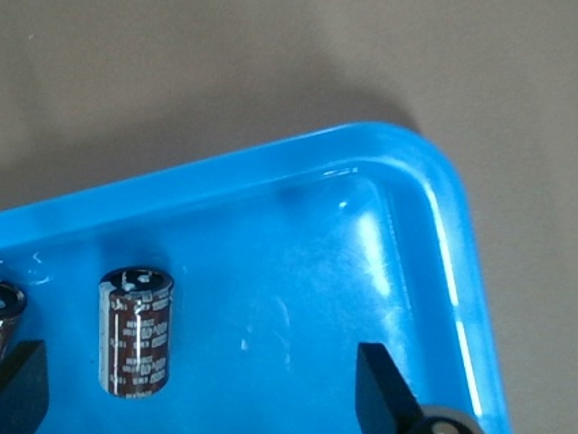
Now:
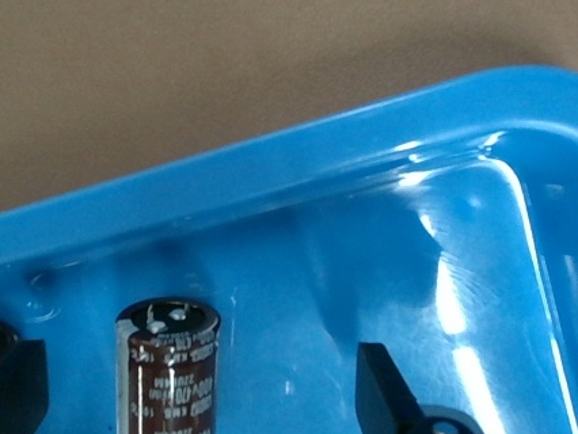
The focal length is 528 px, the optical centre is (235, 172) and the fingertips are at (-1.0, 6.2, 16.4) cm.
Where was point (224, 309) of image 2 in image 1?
[177, 275]
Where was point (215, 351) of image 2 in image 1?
[169, 304]
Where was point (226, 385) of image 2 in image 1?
[177, 327]
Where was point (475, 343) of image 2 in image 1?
[351, 300]
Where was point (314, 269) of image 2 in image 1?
[239, 247]
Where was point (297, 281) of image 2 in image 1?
[228, 255]
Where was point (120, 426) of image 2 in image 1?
[101, 355]
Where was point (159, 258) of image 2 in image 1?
[130, 238]
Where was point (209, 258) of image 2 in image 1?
[167, 239]
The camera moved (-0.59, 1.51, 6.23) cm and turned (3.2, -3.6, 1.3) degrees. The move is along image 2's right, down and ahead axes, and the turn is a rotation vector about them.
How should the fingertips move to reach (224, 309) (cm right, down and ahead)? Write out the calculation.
Same point in image 1: (177, 275)
Lens distortion: small
With the camera's turn undone = (177, 275) rotated by (-3.2, 3.6, -1.3) degrees = (213, 306)
Parallax in x = 213 − 224 = -11 px
Pixels from centre = 213 − 235 = -22 px
Depth = (focal length × move right − pixels from centre × move ahead) ÷ parallax = (528 × (-0.59) − (-22) × 6.23) ÷ (-11) = (-311.52 − (-137.06)) ÷ (-11) = -174.46 ÷ (-11) = 15.9 cm
Right of the camera = (x − centre x) × depth ÷ focal length = (224 − 235) × 15.9 ÷ 528 = -0.3 cm
Down from the camera = (y − centre y) × depth ÷ focal length = (309 − 172) × 15.9 ÷ 528 = 4.1 cm
Offset = (right, down, depth) − fingertips = (-0.3, 4.1, 15.9) − (-1.0, 6.2, 16.4) = (0.7, -2.1, -0.5) cm
Would closing now pinch that exact spot? no
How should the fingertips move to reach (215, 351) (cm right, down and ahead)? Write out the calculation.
Same point in image 1: (169, 304)
Lens distortion: small
With the camera's turn undone = (169, 304) rotated by (-3.2, 3.6, -1.3) degrees = (205, 336)
Parallax in y = 336 − 351 = -15 px
Pixels from centre = 336 − 172 = 164 px
Depth = (focal length × move down − pixels from centre × move ahead) ÷ parallax = (528 × 1.51 − 164 × 6.23) ÷ (-15) = (797.28 − 1021.72) ÷ (-15) = -224.44 ÷ (-15) = 15.0 cm
Right of the camera = (x − centre x) × depth ÷ focal length = (215 − 235) × 15.0 ÷ 528 = -0.6 cm
Down from the camera = (y − centre y) × depth ÷ focal length = (351 − 172) × 15.0 ÷ 528 = 5.1 cm
Offset = (right, down, depth) − fingertips = (-0.6, 5.1, 15.0) − (-1.0, 6.2, 16.4) = (0.4, -1.1, -1.4) cm
Would closing now pinch that exact spot? maybe
